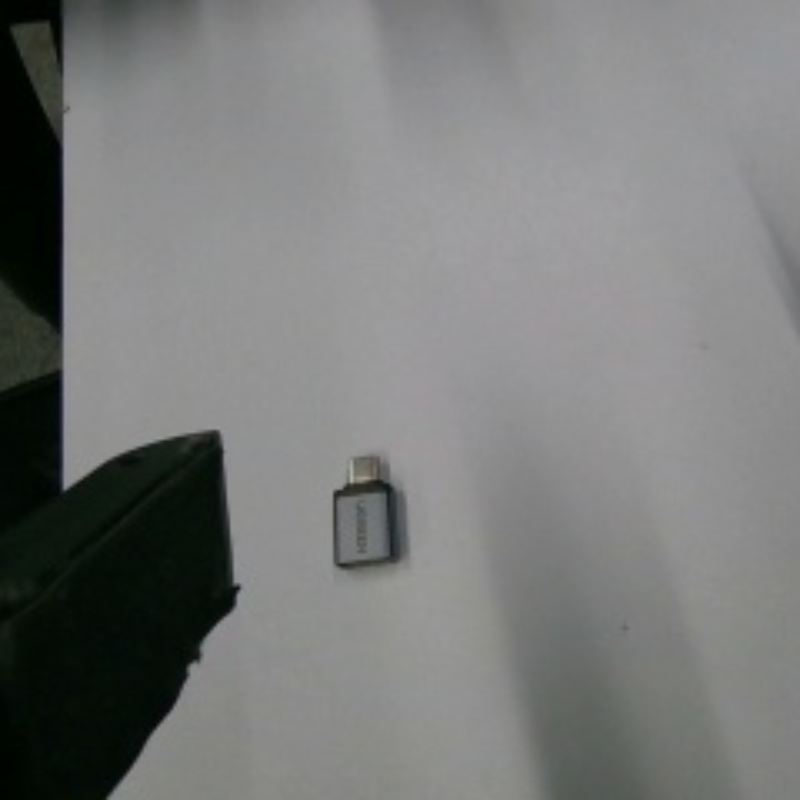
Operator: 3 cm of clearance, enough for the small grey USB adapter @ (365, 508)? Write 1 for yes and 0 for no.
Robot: 1
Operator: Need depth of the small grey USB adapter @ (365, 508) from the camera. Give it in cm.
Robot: 17.3 cm.
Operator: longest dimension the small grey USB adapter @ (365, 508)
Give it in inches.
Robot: 1.0 in.
